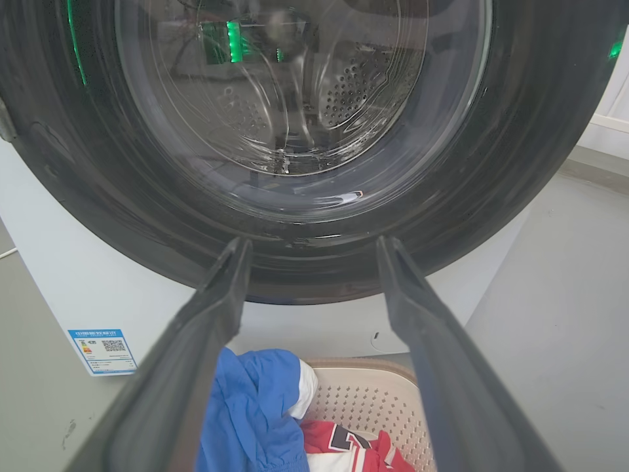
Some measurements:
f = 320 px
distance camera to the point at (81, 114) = 256 mm.
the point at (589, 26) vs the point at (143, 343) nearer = The point at (589, 26).
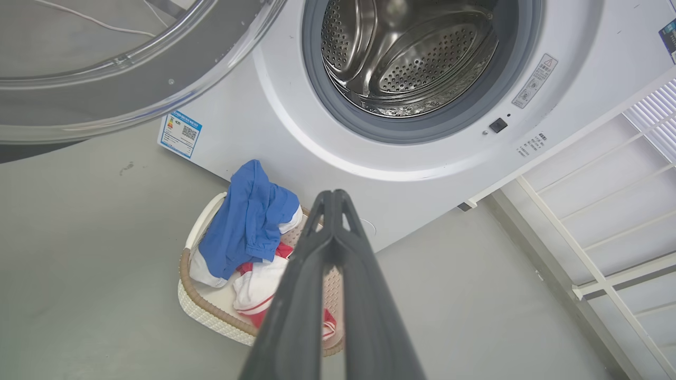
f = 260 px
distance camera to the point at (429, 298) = 822 mm.
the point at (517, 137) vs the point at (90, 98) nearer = The point at (90, 98).
